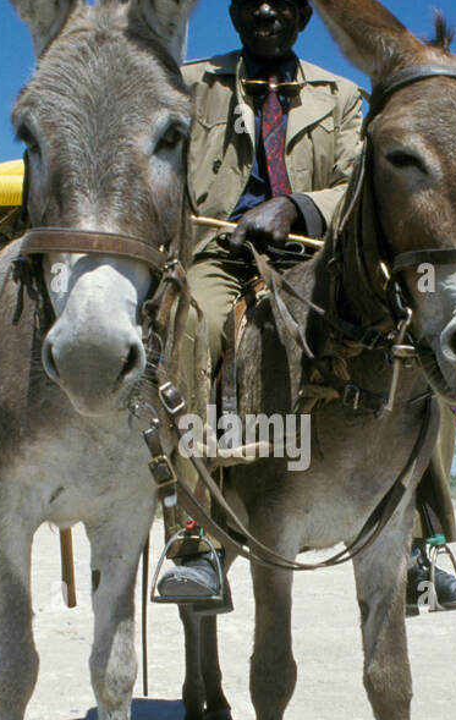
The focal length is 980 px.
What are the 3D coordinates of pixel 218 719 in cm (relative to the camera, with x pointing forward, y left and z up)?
(579, 6, -220)

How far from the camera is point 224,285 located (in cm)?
430

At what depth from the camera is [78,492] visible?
3.69 metres

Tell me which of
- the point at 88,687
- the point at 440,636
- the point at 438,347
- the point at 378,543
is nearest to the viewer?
the point at 438,347

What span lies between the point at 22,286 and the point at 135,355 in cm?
85

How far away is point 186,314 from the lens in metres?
3.56

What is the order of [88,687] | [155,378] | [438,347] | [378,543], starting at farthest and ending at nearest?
[88,687], [378,543], [155,378], [438,347]

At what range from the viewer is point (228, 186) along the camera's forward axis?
183 inches

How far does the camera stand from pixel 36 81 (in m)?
3.16

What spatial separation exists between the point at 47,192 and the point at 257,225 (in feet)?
4.22

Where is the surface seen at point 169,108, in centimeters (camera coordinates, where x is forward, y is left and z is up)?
(315, 18, 76)

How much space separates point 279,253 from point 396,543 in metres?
1.32

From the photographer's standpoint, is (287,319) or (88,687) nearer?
(287,319)

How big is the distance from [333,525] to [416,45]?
175cm

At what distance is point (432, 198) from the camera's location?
9.56ft

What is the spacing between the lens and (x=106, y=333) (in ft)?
8.49

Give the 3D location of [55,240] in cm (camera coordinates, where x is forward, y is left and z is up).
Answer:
(283, 48, 33)

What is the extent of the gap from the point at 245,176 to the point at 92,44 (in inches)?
60.6

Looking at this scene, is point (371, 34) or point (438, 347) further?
point (371, 34)

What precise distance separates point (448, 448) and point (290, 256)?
1.26 meters

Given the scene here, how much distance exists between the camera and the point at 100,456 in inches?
143

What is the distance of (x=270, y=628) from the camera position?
388 cm
